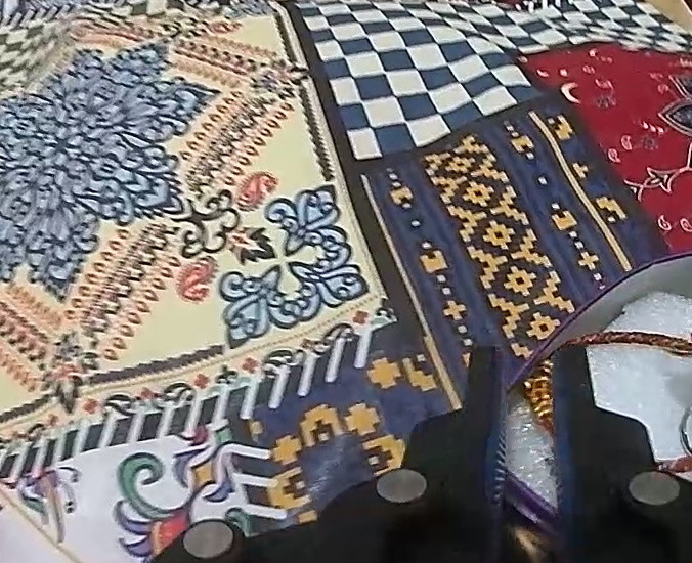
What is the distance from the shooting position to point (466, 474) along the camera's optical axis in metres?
0.09

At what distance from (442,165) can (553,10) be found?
206mm

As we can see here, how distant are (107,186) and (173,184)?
28 mm

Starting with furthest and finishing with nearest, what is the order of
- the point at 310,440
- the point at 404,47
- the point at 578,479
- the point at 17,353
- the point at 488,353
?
the point at 404,47 > the point at 17,353 > the point at 310,440 > the point at 488,353 > the point at 578,479

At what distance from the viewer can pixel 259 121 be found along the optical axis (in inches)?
9.73

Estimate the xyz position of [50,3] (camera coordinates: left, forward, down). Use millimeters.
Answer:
(238, 406, -192)

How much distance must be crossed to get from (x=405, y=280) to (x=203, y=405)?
0.08 meters

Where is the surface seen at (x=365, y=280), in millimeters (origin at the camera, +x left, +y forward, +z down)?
(-7, 208, 0)

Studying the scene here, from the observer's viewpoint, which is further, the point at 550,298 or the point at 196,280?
the point at 196,280

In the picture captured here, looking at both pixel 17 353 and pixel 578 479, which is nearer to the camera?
pixel 578 479

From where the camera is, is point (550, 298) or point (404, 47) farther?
point (404, 47)

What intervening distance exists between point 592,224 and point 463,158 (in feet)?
0.18

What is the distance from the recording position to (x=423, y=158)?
237 millimetres

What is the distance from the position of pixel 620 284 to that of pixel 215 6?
0.38 meters

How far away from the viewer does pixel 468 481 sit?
0.08 metres

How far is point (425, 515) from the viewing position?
7.9 centimetres

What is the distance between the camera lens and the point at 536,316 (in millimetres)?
193

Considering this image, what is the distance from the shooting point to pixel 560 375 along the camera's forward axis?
4.24 inches

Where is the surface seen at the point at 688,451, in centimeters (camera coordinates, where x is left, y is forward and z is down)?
(-8.5, 14.1, 4.7)

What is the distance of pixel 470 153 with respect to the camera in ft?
0.76

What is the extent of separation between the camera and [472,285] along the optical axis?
0.20 m

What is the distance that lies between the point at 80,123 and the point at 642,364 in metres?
0.24

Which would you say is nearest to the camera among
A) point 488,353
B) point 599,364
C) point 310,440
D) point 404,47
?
point 488,353
